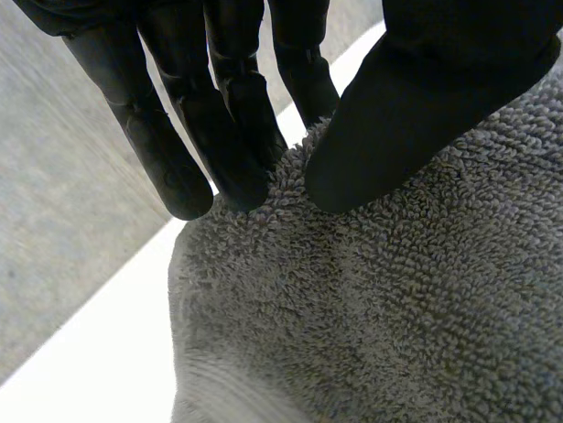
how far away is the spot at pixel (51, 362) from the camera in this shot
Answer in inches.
That's 17.6 in.
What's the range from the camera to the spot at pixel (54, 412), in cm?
Estimated at 34.2 cm.
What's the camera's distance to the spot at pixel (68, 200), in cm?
The depth is 52.3 cm.
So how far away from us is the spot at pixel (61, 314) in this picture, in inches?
It's 20.7 in away.
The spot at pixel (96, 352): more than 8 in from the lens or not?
yes
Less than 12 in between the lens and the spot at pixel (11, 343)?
no
